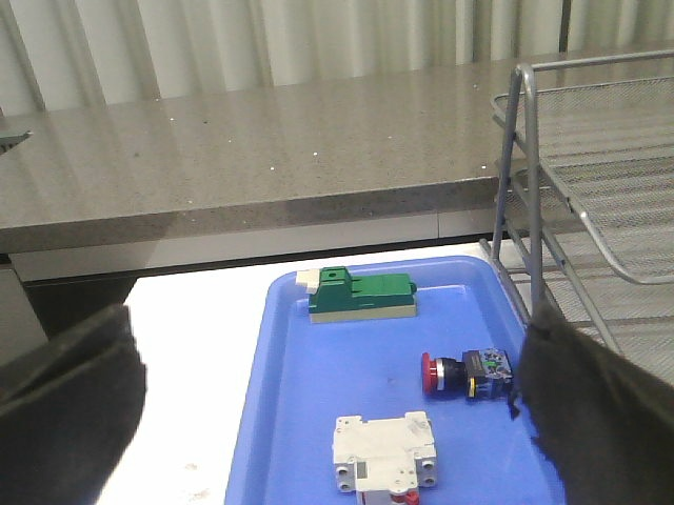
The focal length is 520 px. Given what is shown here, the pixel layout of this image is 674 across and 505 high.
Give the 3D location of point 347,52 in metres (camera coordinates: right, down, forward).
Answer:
(0.021, -0.400, 1.169)

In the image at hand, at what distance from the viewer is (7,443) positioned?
0.214ft

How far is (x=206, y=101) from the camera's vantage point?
3.770 feet

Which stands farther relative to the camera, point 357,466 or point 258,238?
point 258,238

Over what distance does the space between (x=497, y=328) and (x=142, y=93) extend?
1038 mm

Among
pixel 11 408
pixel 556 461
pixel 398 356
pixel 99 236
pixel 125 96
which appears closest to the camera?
pixel 11 408

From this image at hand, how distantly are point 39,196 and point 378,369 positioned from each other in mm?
573

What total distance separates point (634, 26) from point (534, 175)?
1003 mm

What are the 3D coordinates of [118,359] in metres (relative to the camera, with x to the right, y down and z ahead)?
(-0.036, 0.022, 0.086)

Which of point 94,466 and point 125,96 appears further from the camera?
point 125,96

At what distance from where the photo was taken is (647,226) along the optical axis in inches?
15.77

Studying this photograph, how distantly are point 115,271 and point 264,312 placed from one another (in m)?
0.276

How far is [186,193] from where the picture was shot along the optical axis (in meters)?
0.715

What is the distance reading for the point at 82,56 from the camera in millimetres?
1194

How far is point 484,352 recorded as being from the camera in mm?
468

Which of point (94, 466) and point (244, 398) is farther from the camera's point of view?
point (244, 398)

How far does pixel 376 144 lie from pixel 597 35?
752 millimetres

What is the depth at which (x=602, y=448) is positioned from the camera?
0.077 m

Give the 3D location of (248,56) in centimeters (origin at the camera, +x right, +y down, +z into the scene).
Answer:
(-20.5, -39.5, 118.5)

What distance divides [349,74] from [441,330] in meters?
0.800

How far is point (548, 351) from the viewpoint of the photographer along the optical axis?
0.089 m

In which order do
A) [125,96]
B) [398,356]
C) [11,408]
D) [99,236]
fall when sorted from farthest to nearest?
[125,96]
[99,236]
[398,356]
[11,408]

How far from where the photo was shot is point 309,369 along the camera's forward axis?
0.519 metres
